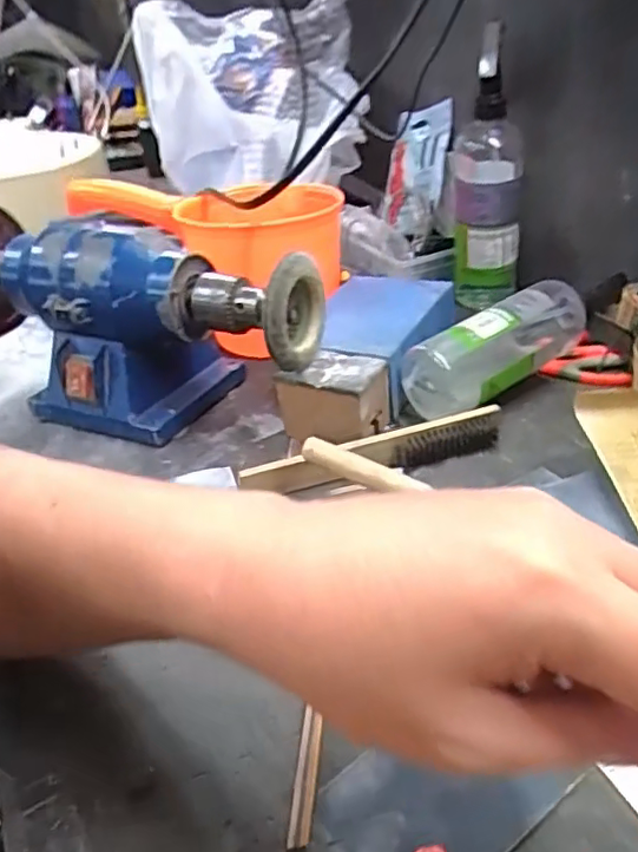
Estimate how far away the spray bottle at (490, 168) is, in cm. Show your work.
Edges: (487, 25), (487, 308)
Real size: about 27.7 cm
Size in pixels = 308 - 25 = 283 px
Focal length: about 660 px
Distance from the camera = focal length * real size / size in pixels = 660 * 27.7 / 283 = 64.6 cm
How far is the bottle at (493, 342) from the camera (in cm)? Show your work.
Edges: (406, 399), (583, 303)
Real size: about 16.9 cm
Size in pixels = sqrt((583 - 406)^2 + (399 - 303)^2) = 201 px
Distance from the camera = focal length * real size / size in pixels = 660 * 16.9 / 201 = 55.5 cm
